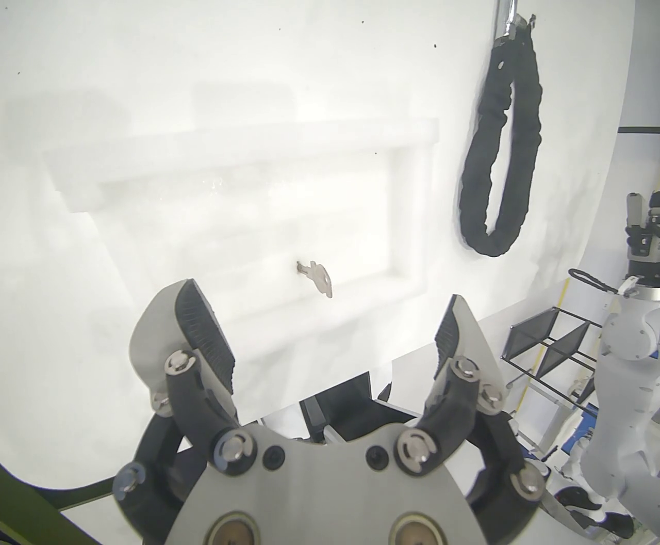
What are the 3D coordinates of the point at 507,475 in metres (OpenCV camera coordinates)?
(0.048, 0.051, 0.061)

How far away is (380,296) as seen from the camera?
23.1 centimetres

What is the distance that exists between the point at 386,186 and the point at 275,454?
0.23 m

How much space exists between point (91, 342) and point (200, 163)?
6.18 inches

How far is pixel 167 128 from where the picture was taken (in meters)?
0.16

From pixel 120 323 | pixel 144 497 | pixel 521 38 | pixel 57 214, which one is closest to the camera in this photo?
pixel 144 497

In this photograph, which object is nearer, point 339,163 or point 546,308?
point 339,163

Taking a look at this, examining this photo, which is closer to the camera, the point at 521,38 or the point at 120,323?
the point at 120,323

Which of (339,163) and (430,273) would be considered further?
(430,273)

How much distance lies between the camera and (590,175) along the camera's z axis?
1.397 ft

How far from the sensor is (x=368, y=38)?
0.623ft

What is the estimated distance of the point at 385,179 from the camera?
0.757 ft

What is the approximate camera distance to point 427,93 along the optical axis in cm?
23.0

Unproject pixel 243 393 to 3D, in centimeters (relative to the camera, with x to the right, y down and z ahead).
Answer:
(-8.5, 11.4, 25.4)

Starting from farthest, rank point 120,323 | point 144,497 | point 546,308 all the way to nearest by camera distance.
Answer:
point 546,308
point 120,323
point 144,497

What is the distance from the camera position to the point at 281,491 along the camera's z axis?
0.172ft

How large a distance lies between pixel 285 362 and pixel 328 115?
0.777 feet

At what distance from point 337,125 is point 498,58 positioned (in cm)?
22.9

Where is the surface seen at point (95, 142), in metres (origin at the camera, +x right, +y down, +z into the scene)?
(-0.143, -0.087, 0.142)

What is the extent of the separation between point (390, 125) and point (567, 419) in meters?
3.65

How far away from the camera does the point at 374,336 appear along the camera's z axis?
0.32m

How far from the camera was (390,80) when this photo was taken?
0.21m

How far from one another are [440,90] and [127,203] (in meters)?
0.29
